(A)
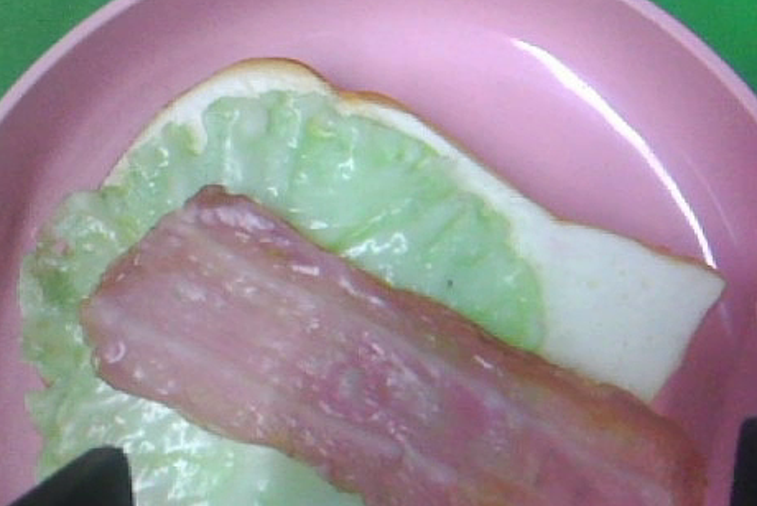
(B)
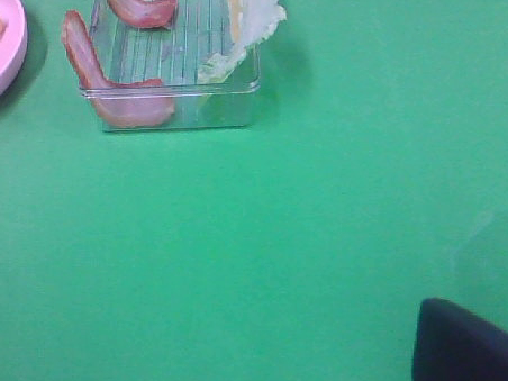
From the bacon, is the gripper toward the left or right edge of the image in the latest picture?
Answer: right
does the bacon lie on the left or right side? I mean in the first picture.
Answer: right
